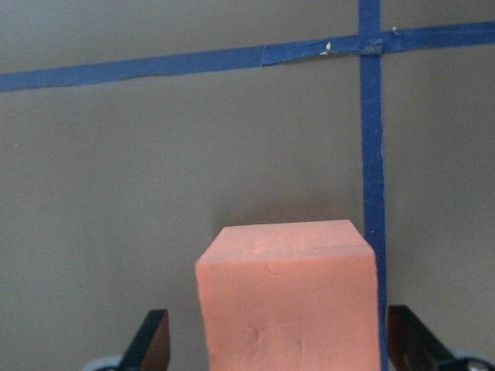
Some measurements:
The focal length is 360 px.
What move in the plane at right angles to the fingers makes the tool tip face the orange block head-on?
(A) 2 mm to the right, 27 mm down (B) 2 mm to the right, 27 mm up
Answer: (B) 2 mm to the right, 27 mm up
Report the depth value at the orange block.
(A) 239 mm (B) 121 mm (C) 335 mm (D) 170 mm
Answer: (B) 121 mm
